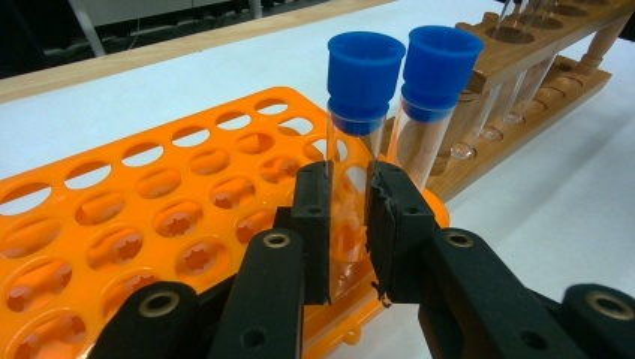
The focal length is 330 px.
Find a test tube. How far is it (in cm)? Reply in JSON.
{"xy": [444, 48], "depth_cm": 7.3}
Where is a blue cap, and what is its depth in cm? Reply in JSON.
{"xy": [367, 53], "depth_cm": 6.3}
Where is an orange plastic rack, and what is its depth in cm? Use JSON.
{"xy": [140, 213], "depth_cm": 12.2}
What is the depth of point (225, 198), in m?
0.132
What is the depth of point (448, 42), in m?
0.074
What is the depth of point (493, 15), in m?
0.206
